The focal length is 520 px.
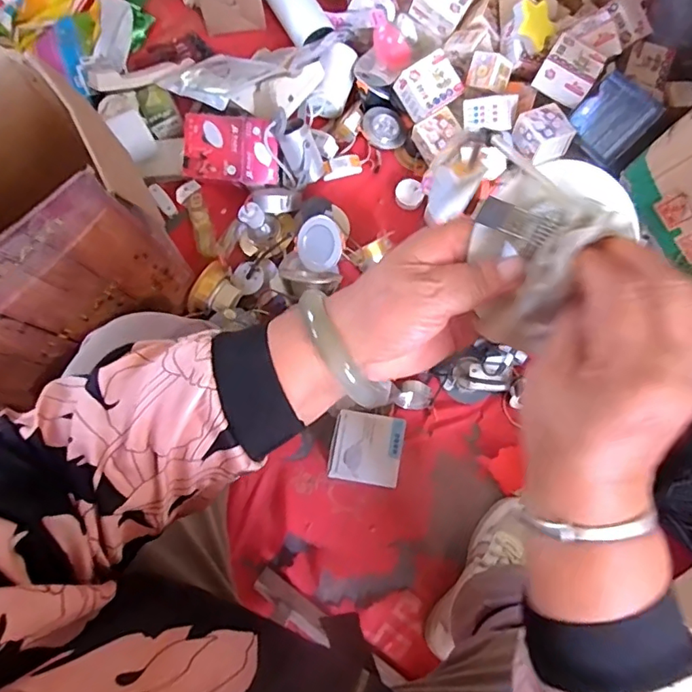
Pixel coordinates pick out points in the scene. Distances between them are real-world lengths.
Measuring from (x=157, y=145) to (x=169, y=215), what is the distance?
11.8cm

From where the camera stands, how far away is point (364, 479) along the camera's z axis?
0.729 m

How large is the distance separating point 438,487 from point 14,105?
75.7 cm

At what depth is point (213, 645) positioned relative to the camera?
27.6 centimetres

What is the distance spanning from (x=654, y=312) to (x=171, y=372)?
242 mm

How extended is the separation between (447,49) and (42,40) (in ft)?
2.369

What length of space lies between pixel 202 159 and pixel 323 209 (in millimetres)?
223

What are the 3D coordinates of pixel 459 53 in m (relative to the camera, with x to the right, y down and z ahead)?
(0.193, -0.497, 0.849)

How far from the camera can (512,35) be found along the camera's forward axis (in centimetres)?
82.1

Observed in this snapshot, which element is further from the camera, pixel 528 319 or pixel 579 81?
pixel 579 81

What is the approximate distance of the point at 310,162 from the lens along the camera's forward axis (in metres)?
0.852

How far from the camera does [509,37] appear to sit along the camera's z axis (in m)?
0.830

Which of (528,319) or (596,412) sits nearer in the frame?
(596,412)

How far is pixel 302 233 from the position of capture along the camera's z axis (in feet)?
2.734

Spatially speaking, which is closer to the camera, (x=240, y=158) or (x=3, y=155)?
(x=3, y=155)

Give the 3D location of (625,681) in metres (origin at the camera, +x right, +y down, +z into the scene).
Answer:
(0.125, 0.150, 0.230)

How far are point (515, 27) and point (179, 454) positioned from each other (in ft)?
2.803

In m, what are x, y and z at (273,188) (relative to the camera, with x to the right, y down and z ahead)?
(-0.121, -0.266, 0.869)

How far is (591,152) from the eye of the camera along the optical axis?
0.781 metres

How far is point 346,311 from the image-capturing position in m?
0.275

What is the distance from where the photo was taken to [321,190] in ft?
3.032

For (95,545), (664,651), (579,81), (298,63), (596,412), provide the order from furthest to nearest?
(298,63) > (579,81) > (95,545) > (664,651) > (596,412)

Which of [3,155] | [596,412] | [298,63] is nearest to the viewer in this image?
[596,412]
